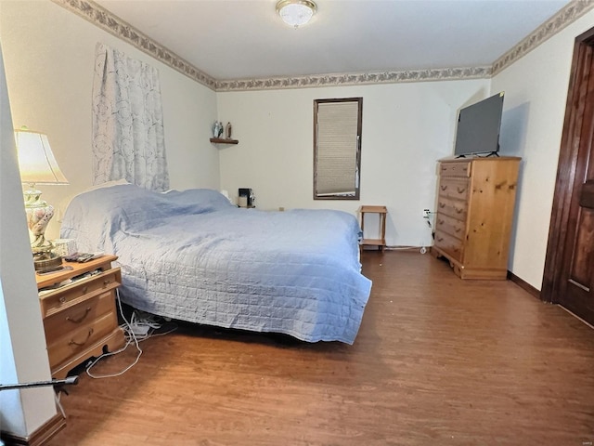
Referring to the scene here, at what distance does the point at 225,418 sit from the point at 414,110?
404cm

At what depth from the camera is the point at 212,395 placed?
1.49 m

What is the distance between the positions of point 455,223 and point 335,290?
2330mm

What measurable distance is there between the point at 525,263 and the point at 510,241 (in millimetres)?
325

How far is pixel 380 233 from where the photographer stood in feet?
14.4

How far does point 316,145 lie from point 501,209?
238 centimetres

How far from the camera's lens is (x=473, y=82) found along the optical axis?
154 inches

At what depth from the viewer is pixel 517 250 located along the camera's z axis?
3074 millimetres

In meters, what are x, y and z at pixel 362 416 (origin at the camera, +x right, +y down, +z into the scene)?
(0.29, 0.85, 1.36)

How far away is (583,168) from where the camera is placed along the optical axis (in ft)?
7.70

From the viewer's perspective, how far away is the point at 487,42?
3.11 meters

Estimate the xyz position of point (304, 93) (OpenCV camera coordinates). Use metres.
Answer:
(0.11, -1.78, 4.27)

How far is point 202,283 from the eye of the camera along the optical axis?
6.06 feet

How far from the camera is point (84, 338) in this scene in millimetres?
1646

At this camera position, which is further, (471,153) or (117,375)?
(471,153)

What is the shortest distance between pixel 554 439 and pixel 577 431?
0.13 m

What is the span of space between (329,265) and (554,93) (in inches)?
99.6

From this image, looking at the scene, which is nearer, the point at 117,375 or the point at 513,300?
the point at 117,375

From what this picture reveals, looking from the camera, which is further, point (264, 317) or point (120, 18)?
point (120, 18)

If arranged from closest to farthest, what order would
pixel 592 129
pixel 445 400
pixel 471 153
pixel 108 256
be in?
pixel 445 400 → pixel 108 256 → pixel 592 129 → pixel 471 153

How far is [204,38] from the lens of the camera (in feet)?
9.80

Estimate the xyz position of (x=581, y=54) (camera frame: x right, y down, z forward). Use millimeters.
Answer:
(2125, -1258, 2320)

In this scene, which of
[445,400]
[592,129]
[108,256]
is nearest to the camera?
[445,400]
